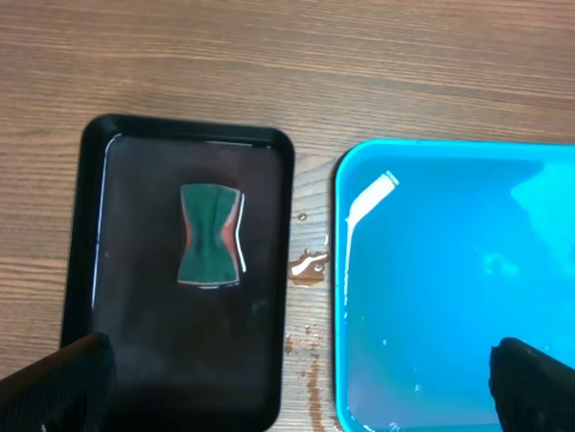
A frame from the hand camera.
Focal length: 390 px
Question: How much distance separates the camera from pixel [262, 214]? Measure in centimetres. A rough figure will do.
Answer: 39 cm.

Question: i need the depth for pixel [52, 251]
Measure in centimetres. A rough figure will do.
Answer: 37 cm.

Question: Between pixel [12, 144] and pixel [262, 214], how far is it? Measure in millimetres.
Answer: 245 mm.

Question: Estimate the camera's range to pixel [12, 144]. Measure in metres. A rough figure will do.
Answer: 0.37 m.

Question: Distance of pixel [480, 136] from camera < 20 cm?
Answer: Nope.

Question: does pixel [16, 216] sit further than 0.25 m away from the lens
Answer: Yep.

